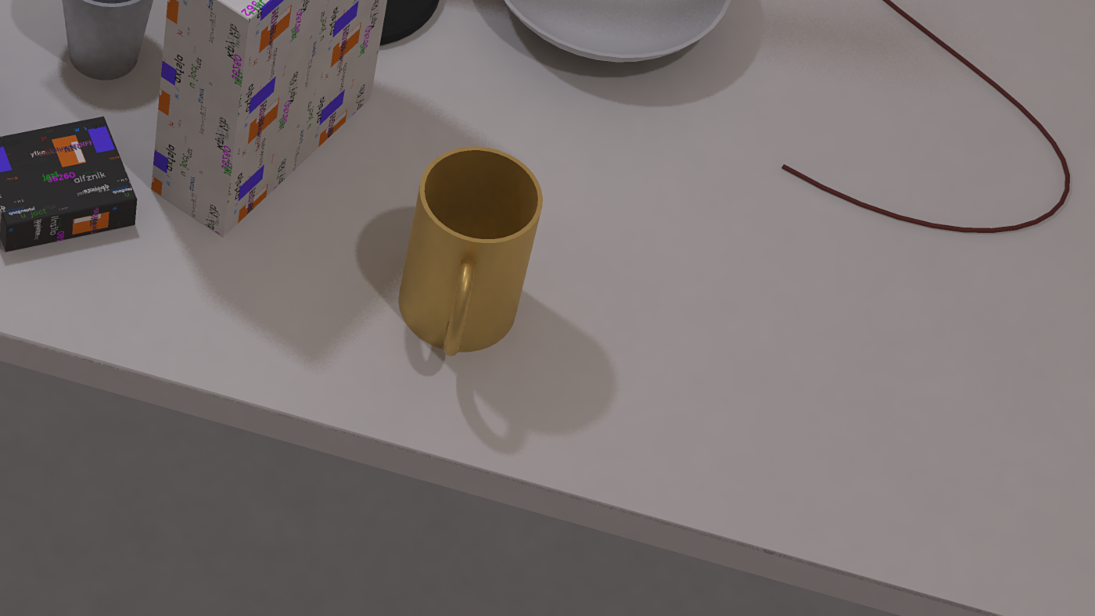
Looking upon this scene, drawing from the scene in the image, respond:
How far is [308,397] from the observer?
2022 mm

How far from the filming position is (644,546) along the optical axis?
2.94 metres

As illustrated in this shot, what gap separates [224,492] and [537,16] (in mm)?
819

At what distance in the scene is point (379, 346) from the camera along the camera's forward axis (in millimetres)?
2054

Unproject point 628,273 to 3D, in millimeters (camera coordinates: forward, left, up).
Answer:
(2123, -54, 23)

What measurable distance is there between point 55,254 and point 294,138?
17.4cm

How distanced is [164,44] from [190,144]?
0.08 metres

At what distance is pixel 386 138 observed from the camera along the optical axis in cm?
216.1

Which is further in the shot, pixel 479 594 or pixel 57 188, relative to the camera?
pixel 479 594

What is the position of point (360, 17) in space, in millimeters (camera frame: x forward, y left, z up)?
(2079, 122, 190)

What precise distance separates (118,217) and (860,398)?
498mm

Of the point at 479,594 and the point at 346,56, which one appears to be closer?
the point at 346,56

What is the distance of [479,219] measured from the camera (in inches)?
81.51

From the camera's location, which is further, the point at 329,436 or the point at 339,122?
the point at 339,122

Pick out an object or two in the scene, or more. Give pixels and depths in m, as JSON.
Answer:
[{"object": "box", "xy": [62, 184], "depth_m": 2.058}]

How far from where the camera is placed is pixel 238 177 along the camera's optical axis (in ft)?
6.73

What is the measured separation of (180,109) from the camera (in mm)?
2024

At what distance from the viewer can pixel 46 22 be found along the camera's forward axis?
85.71 inches
